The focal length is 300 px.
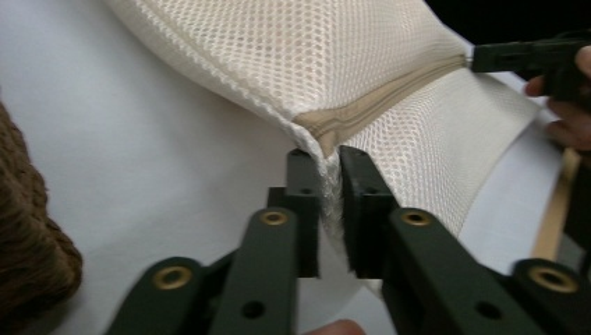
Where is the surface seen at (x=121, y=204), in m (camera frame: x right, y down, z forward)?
(-0.069, 0.015, 0.120)

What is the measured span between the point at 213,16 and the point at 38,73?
0.090 meters

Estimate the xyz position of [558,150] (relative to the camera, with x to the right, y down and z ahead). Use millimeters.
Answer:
(263, -17, 297)

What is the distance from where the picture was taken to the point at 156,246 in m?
0.116

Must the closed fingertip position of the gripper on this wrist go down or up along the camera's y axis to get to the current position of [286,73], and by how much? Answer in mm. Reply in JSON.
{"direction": "up", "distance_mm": 41}

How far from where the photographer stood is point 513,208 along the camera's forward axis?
213 millimetres

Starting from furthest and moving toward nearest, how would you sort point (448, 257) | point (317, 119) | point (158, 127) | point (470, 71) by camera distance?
point (470, 71), point (158, 127), point (317, 119), point (448, 257)

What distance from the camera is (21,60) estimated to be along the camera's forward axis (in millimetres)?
142

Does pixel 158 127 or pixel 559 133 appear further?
pixel 559 133

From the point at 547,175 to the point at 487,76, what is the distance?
102 mm

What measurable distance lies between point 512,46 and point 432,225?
269 mm

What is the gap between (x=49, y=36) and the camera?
0.156 metres

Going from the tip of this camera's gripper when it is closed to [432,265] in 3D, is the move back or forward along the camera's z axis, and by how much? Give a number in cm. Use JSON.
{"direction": "back", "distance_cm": 5.7}

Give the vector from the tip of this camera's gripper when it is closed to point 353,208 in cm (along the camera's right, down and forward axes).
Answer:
(0.5, 0.4, -3.3)

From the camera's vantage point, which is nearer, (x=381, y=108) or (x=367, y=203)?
(x=367, y=203)

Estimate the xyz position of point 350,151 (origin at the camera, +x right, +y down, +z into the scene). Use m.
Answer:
(0.019, -0.005, 0.101)

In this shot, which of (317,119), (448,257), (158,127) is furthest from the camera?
(158,127)

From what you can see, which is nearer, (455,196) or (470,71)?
(455,196)

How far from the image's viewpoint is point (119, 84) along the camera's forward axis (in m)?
0.155

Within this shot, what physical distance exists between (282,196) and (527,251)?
19.1cm

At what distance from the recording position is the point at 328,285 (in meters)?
0.130

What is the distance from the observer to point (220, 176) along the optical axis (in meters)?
0.145

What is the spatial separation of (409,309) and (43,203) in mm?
114

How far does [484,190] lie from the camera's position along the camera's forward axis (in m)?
0.213

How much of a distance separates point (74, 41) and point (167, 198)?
0.357ft

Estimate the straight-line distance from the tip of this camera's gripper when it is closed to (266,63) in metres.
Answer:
0.050

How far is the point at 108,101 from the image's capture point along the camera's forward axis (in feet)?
0.482
